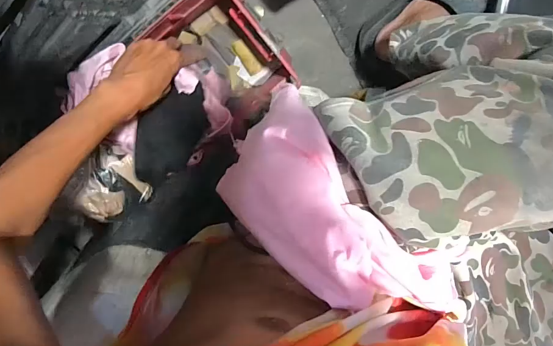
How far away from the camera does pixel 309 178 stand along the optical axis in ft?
0.929

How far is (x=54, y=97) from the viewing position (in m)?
0.502

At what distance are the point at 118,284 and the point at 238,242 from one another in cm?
16.8

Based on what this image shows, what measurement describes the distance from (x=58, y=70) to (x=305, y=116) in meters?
0.372

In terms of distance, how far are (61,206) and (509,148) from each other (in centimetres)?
57.7

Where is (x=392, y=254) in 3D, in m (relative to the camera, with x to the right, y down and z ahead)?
(0.090, 0.064, 0.278)

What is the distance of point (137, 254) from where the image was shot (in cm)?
45.7

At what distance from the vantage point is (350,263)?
259 millimetres

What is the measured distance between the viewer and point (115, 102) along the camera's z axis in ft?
1.248

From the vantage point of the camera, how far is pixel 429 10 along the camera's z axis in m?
0.506

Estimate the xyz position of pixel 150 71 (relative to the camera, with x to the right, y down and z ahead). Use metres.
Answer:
(-0.150, -0.120, 0.418)

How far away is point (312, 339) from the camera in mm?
216

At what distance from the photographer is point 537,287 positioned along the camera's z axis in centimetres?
37.2

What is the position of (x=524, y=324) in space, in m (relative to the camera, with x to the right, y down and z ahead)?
(0.302, 0.188, 0.355)

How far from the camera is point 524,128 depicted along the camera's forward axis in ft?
0.658
